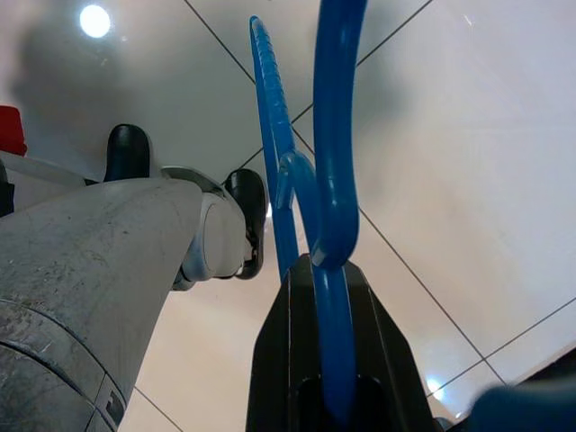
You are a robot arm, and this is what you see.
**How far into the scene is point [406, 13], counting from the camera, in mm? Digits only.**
556

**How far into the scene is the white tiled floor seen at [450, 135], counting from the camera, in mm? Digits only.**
594

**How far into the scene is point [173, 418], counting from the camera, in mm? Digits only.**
755

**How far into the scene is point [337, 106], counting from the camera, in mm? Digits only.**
60

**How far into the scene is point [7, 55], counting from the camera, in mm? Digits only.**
573

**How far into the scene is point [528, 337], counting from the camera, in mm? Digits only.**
682

